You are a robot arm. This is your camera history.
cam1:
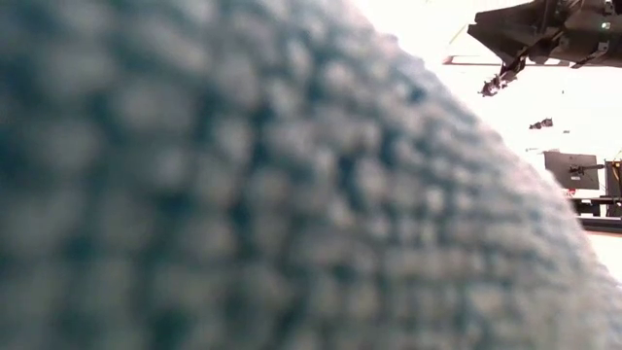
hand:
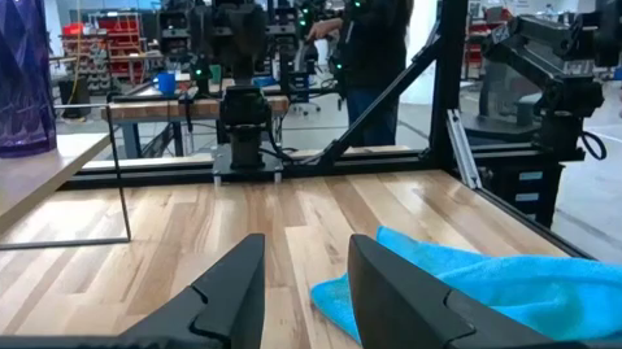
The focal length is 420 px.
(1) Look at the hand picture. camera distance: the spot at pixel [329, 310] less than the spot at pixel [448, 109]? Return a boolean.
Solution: True
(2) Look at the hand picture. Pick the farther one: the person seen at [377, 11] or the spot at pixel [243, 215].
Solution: The person seen at [377, 11]
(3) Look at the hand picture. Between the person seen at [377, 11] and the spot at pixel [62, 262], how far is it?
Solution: Approx. 162 cm
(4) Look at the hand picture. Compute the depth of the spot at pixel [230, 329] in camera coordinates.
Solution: Approx. 6 cm
